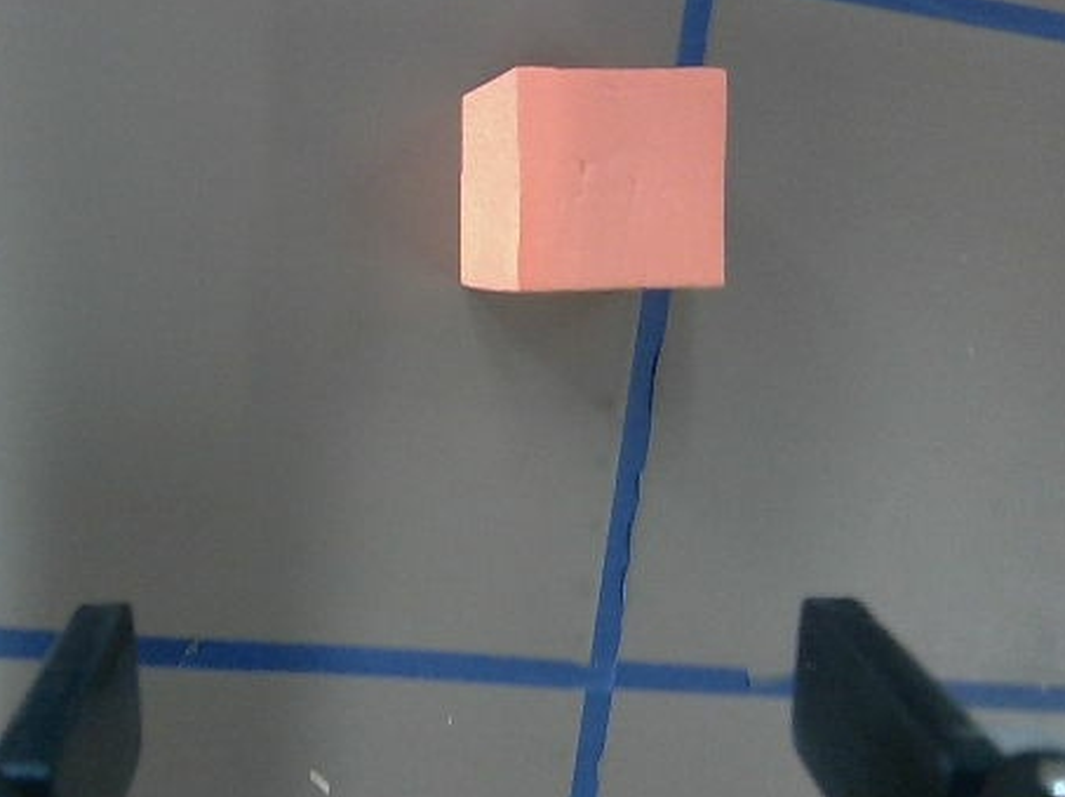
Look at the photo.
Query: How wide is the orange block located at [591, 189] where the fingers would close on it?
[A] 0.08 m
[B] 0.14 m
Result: [A]
